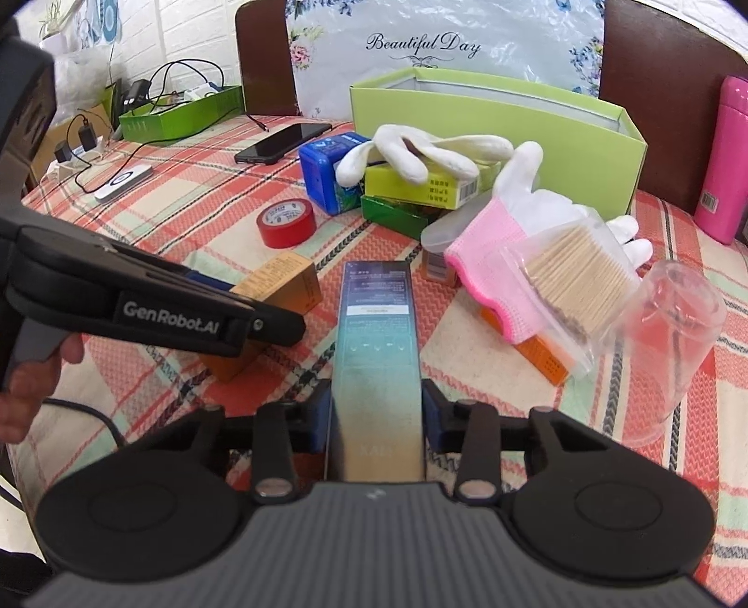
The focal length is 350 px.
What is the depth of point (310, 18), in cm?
41.2
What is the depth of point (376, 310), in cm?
15.9
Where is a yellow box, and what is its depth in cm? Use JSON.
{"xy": [442, 191], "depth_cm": 19.6}
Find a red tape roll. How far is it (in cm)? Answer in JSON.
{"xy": [286, 222], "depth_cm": 25.3}
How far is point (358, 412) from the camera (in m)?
0.121
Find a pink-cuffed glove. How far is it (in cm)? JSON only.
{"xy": [518, 212], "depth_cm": 19.1}
